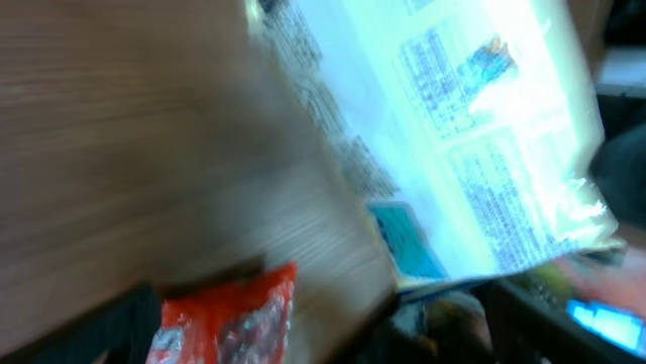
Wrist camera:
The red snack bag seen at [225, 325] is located 19.1 cm from the end effector's fingertips.
